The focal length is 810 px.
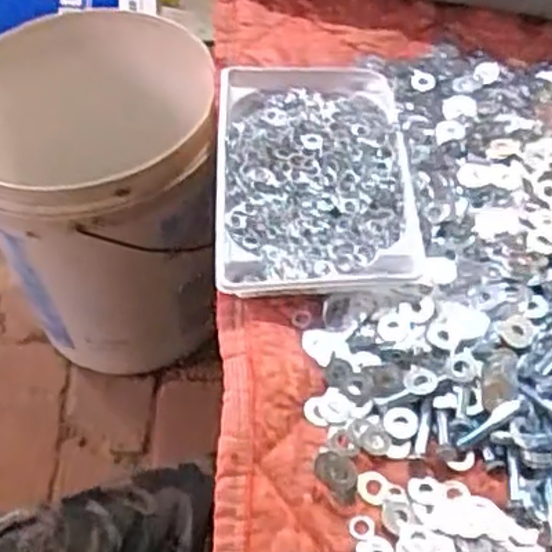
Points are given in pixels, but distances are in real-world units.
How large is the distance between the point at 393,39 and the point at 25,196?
0.379m

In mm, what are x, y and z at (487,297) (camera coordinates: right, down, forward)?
(150, 15, 581)

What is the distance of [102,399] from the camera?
1.027 metres

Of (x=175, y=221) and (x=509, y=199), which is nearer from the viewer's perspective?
(x=509, y=199)

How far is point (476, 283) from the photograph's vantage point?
588 mm

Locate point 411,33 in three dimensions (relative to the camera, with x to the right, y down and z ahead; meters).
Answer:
(0.133, -0.238, 0.795)

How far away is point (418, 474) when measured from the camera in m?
0.524

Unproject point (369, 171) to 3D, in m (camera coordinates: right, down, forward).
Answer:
(0.073, -0.082, 0.641)

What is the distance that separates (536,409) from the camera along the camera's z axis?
536 mm

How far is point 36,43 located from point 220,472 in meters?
0.570

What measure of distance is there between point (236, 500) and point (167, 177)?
14.66 inches

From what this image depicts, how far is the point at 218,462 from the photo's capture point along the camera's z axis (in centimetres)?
50.7

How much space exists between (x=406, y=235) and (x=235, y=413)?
7.48 inches

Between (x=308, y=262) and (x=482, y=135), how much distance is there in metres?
0.198

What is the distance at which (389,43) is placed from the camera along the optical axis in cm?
76.4

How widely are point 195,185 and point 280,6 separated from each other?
0.627 ft

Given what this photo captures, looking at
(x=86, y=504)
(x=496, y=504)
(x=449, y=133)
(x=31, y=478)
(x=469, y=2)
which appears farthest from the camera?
(x=31, y=478)

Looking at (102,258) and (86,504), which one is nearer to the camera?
(86,504)

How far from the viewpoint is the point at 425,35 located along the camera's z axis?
791 millimetres

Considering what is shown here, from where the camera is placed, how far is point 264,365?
55.1 cm

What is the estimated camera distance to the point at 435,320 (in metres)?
0.571

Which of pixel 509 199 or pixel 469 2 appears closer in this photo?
pixel 509 199

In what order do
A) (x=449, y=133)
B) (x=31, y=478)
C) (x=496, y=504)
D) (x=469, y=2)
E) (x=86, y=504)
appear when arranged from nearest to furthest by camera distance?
(x=496, y=504)
(x=86, y=504)
(x=449, y=133)
(x=469, y=2)
(x=31, y=478)
